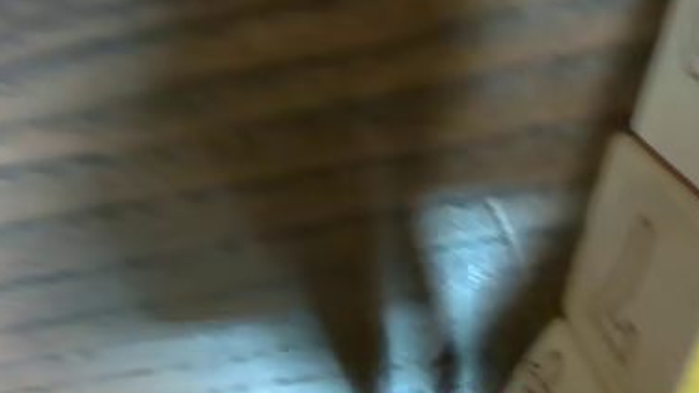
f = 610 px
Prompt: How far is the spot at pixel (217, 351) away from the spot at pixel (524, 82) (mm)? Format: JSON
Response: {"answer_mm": 58}

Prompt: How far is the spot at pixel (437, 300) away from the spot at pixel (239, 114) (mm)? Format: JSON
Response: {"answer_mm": 38}

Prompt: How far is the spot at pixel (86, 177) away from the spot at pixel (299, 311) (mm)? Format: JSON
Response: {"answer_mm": 33}

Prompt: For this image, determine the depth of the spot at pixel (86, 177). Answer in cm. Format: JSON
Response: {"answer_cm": 7.9}

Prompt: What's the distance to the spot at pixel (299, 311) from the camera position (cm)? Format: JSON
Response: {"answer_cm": 8.8}

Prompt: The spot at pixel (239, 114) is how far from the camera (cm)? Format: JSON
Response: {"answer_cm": 7.6}

